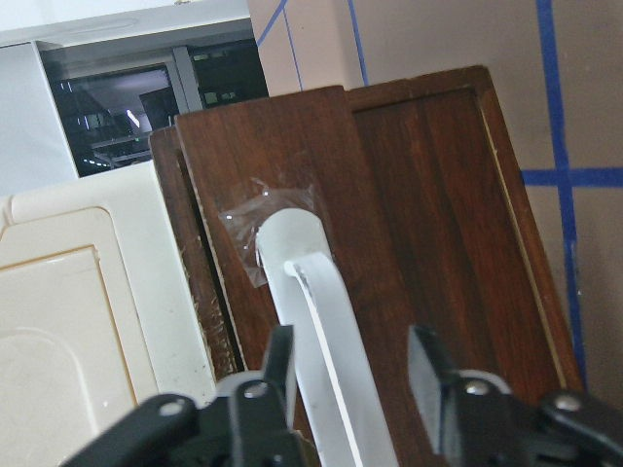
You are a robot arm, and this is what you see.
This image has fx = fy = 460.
**closer to camera: the spot at pixel (460, 61) or the spot at pixel (19, 332)?**
the spot at pixel (19, 332)

**Which is more close to camera, the spot at pixel (482, 370) or the spot at pixel (115, 361)?**
the spot at pixel (115, 361)

**How far away does the spot at pixel (493, 219) sit from the point where this was shot?**
10.8 inches

**From the spot at pixel (460, 61), how far is the spot at pixel (493, 219)?**
4.4 inches

**Checking: how far is the spot at pixel (585, 91) from my camera right now?**
8.7 inches

**How far into the scene is the spot at pixel (609, 313), counting from the camera?**
9.6 inches

**Estimate the real-world distance between the spot at pixel (585, 91) and the spot at pixel (115, 361).**
10.5 inches

